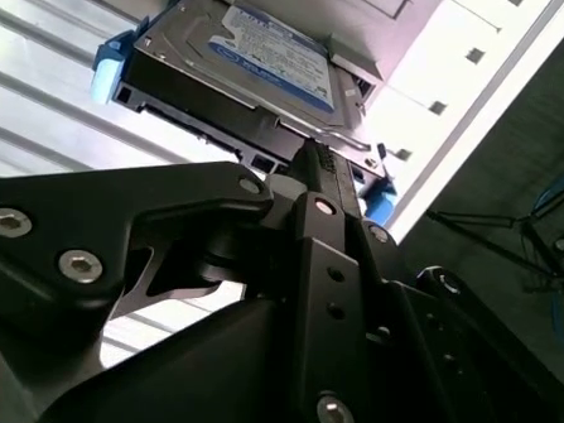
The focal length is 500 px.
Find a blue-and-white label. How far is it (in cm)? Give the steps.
Location: (264, 46)
Opposite edges: (222, 23), (329, 82)
Size in pixels = sqrt((329 - 222)**2 + (82 - 23)**2) = 122 px
Real size ~ 5.7 cm
Distance from the camera = focal length * real size / size in pixels = 500 * 5.7 / 122 = 23.4 cm
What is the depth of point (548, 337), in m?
1.550
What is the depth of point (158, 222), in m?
0.094
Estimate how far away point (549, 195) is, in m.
1.318
